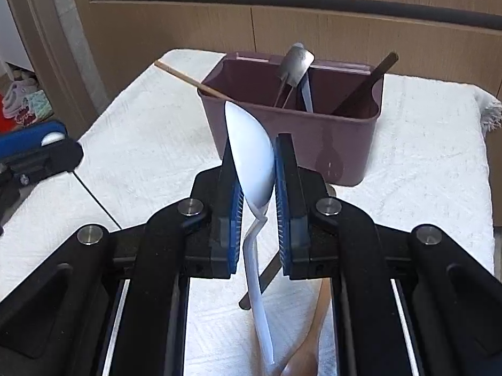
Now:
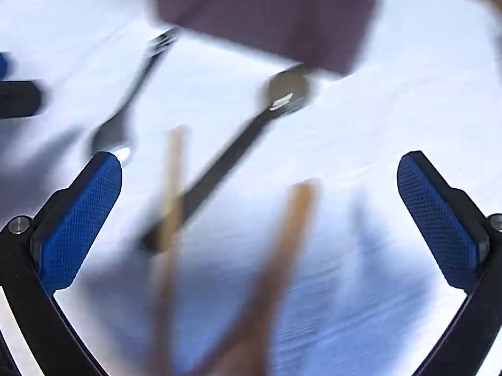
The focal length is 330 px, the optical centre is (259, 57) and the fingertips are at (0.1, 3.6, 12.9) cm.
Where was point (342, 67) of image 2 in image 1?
[353, 181]
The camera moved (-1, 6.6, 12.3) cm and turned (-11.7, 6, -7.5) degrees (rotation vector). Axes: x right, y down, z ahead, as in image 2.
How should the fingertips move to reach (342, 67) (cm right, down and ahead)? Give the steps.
In image 1: (353, 181)
Lens distortion: too large to triangulate
Depth by eye ≈ 23.6 cm
Right of the camera ≈ 6.1 cm
Down from the camera ≈ 0.7 cm
From the fingertips = (right, down, depth) - fingertips = (6.1, 0.7, 23.6) - (0.1, 3.6, 12.9) = (6.0, -2.9, 10.7) cm
Between the fingers? no
